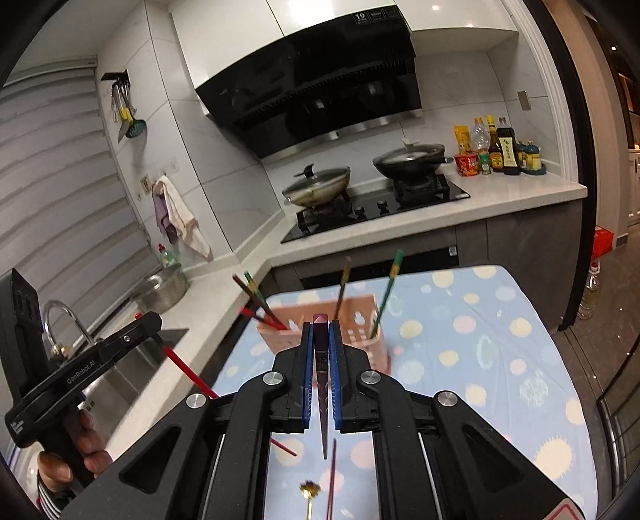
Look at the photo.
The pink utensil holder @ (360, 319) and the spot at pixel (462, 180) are 0.944 m apart.
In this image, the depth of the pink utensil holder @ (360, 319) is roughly 0.383 m.
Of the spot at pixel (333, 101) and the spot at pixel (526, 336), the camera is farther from the spot at pixel (333, 101).
